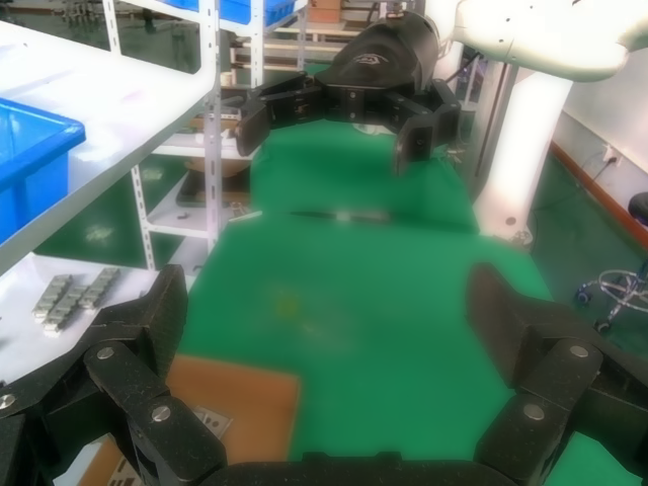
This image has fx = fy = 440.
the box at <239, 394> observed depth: 0.5 m
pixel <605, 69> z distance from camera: 0.5 m
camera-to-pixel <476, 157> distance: 1.9 m
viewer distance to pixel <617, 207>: 2.8 m
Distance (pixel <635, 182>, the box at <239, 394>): 2.9 m
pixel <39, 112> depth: 0.4 m
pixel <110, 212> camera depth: 2.3 m
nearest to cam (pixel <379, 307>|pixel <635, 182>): pixel <379, 307>
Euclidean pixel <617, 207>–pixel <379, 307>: 2.7 m
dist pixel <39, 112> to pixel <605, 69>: 0.6 m
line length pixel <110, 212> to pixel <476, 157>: 1.8 m
